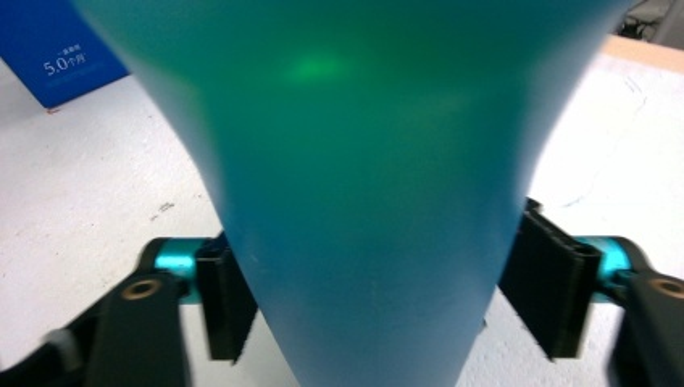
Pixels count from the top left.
Prompt: Would you say pixel (31, 162) sits under 50 cm away from the camera? Write 1 for yes and 0 for no.
Response: 1

Prompt: How far off is pixel (596, 95) from whoever took this picture?
Response: 25.7 cm.

Prompt: What is the distance between pixel (652, 165) and pixel (596, 95), measured point to point?
Response: 7.3 cm.

Prompt: Tell me the distance between pixel (584, 166) and pixel (570, 107).
Response: 6.3 cm.

Prompt: Checking: how far is pixel (570, 107) from my camera right now?
Response: 25.1 cm.

